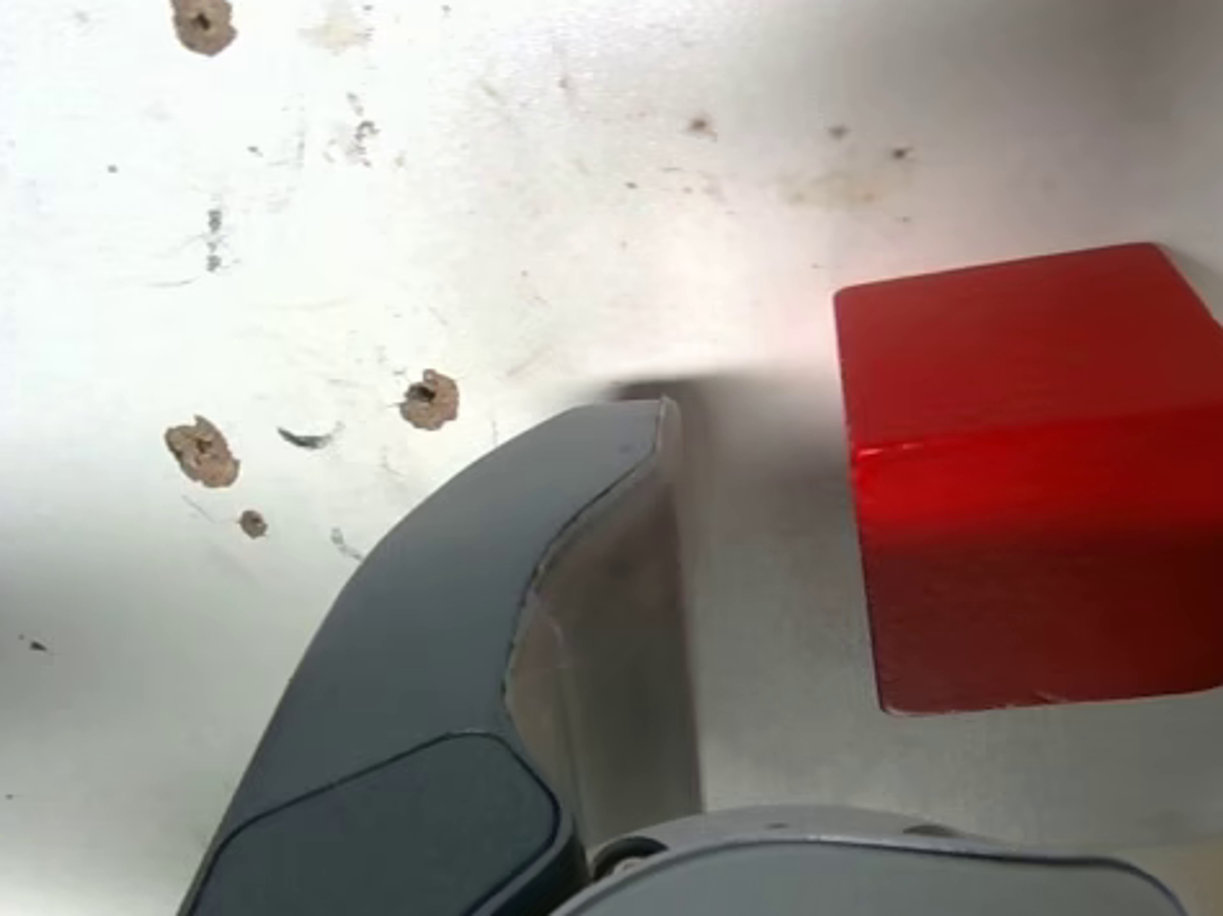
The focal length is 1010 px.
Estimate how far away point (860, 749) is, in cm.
18.4
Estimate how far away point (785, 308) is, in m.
0.14
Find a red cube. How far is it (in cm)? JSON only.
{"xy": [1064, 427], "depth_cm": 9.6}
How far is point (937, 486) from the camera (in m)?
0.10
